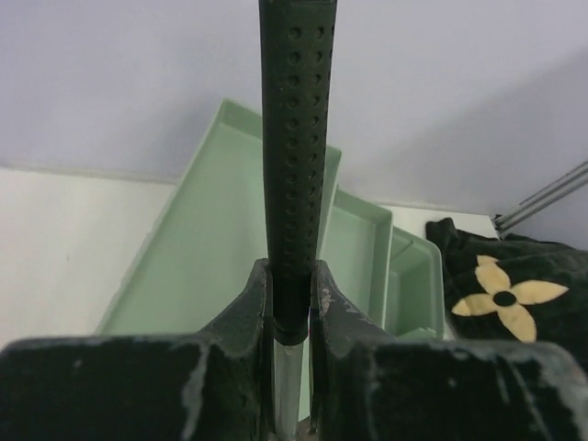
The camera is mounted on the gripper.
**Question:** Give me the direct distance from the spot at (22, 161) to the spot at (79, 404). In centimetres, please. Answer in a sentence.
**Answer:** My estimate is 64.0 centimeters.

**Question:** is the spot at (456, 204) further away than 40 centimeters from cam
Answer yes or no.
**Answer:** Yes.

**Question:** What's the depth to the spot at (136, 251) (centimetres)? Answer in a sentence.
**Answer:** The depth is 53.2 centimeters.

